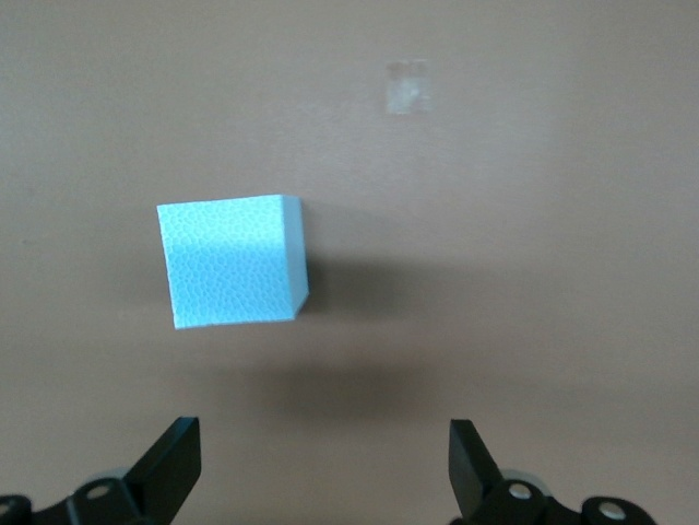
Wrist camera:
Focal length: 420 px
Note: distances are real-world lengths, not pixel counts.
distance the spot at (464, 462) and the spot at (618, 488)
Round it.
22 cm

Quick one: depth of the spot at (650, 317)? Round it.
25 cm

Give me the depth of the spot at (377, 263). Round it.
25 cm

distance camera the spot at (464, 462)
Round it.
13 cm

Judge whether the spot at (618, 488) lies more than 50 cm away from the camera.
no

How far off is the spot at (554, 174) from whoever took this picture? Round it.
24 cm

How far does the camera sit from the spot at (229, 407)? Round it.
27 cm

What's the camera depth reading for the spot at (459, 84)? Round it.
23 cm

